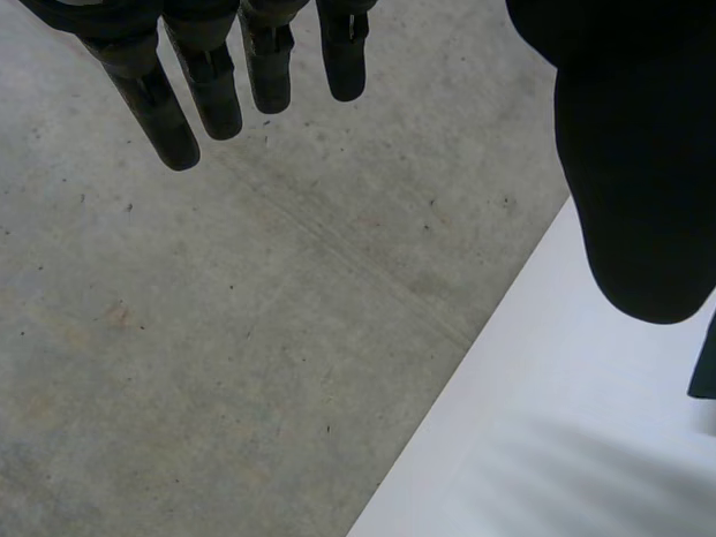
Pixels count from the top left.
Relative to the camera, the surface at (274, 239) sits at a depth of 626 mm.
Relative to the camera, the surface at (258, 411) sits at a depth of 591 mm.
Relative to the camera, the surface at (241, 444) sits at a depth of 582 mm.
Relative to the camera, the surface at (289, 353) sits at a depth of 608 mm.
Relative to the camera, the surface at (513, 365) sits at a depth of 490 mm.
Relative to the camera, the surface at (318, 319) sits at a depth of 621 mm.
